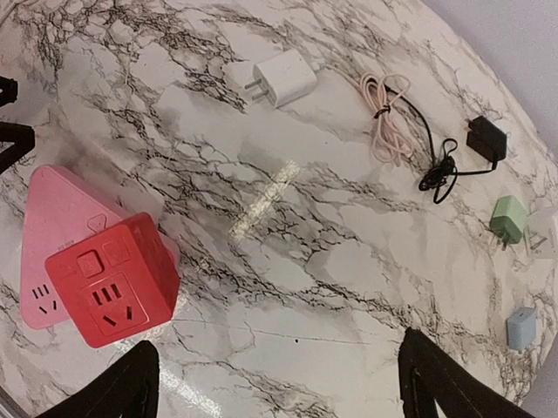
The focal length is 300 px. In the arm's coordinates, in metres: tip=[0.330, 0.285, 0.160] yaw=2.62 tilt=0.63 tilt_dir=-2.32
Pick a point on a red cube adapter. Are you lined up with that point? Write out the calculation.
Red cube adapter: pixel (115, 280)
Where the gripper would land, going straight down: (243, 297)
Error right in the image ≈ -0.075 m
Error up in the image ≈ 0.022 m
Image right, in the arm's axes = (cos(yaw), sin(yaw)) = (cos(2.62), sin(2.62)) = (-0.867, 0.498)
Image up, in the arm's axes = (-sin(yaw), cos(yaw)) = (-0.498, -0.867)
Move = error right × image right + error up × image up = -0.075 × (-0.867, 0.498) + 0.022 × (-0.498, -0.867) = (0.054, -0.056) m
New position = tip + move = (0.330, 0.285) + (0.054, -0.056) = (0.384, 0.229) m
Distance to move = √(0.054² + (-0.056)²) = 0.078 m
Lined up (within 0.02 m)? 0.078 ≥ 0.02, so no
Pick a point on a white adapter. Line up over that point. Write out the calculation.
White adapter: pixel (285, 77)
Where the gripper would land, going straight down: (243, 297)
Error right in the image ≈ 0.032 m
Error up in the image ≈ 0.183 m
Image right, in the arm's axes = (cos(yaw), sin(yaw)) = (cos(2.62), sin(2.62)) = (-0.867, 0.498)
Image up, in the arm's axes = (-sin(yaw), cos(yaw)) = (-0.498, -0.867)
Move = error right × image right + error up × image up = 0.032 × (-0.867, 0.498) + 0.183 × (-0.498, -0.867) = (-0.119, -0.143) m
New position = tip + move = (0.330, 0.285) + (-0.119, -0.143) = (0.211, 0.142) m
Distance to move = √((-0.119)² + (-0.143)²) = 0.186 m
Lined up before the move (within 0.02 m)? 0.186 ≥ 0.02, so no
